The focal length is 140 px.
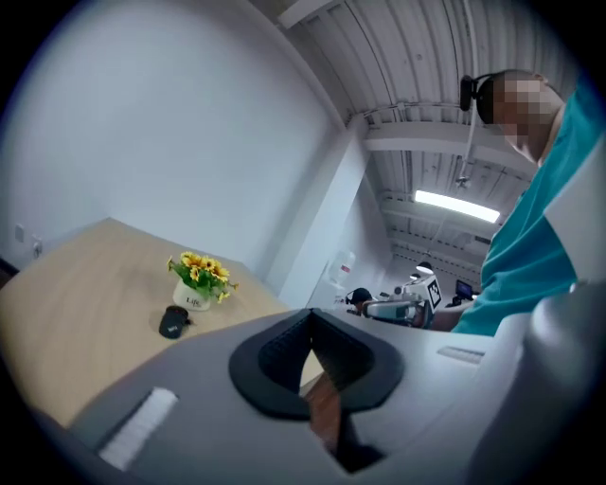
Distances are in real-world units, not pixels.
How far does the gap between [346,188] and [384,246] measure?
361.7cm

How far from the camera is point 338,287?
175.0 centimetres

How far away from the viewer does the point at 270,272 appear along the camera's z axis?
4.528ft

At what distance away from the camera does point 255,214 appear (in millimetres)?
1120

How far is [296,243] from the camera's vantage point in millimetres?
1313

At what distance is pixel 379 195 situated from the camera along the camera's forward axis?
276.9 centimetres

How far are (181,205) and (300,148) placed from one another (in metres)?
1.106

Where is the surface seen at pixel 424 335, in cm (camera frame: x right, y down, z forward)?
(6.2, 4.9, 5.4)

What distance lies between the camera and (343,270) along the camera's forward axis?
1792 mm

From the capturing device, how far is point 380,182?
2.599 meters

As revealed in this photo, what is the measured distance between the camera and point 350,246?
2.607m

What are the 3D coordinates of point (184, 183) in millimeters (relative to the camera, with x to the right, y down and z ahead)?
(-744, -362, 695)

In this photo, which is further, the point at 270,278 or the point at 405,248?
the point at 405,248

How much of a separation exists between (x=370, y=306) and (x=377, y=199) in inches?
119.57

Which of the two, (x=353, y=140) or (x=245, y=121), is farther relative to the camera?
(x=353, y=140)

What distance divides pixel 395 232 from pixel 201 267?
5.137 metres

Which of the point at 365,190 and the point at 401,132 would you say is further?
the point at 365,190
